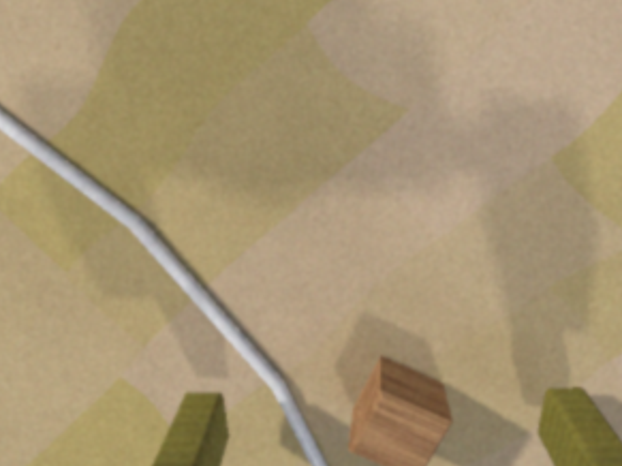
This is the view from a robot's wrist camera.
Query: In which direction and by how much should the end effector translate sideways to align with the cube at 400,417? A rough figure will do. Don't use digits.
Result: Right three millimetres
Query: Work out how far the cube at 400,417 is from the camera's viewpoint. A rough figure will do. Don't use digits.
Result: One hundred twelve millimetres
